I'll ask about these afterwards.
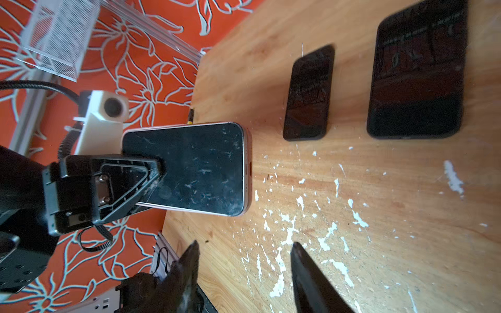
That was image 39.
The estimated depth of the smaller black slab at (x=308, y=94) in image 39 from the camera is twenty-nine centimetres.
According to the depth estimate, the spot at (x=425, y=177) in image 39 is eighteen centimetres from the camera.
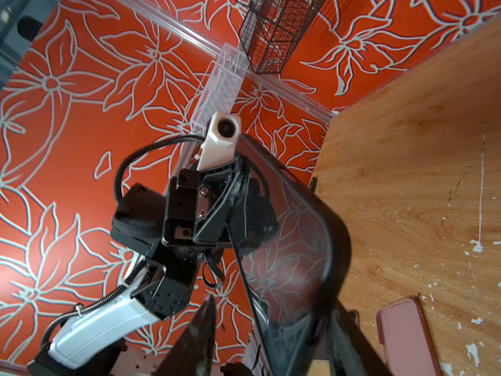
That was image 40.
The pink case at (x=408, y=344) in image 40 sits thirty centimetres from the camera.
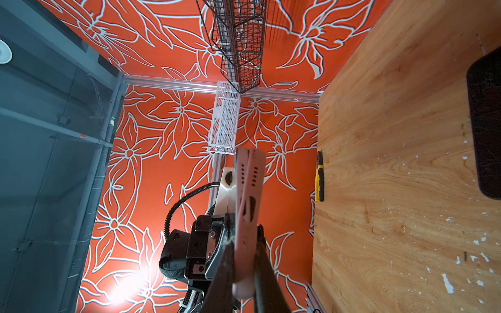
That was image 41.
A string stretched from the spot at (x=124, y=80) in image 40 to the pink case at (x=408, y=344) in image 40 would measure ninety-two centimetres.
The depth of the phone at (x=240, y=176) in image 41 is nine centimetres.
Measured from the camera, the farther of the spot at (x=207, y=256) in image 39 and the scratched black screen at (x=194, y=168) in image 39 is the spot at (x=207, y=256) in image 39.
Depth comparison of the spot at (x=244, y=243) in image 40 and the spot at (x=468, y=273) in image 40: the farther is the spot at (x=468, y=273) in image 40.
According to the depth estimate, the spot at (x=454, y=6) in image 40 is thirty-eight centimetres from the camera.
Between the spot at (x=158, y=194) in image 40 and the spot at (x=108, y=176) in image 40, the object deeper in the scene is the spot at (x=108, y=176) in image 40.
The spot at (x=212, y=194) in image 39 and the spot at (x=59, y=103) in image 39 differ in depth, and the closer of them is the spot at (x=212, y=194) in image 39.
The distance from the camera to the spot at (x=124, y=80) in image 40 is seventy-seven centimetres.
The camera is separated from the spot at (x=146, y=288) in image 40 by thirty-one centimetres.
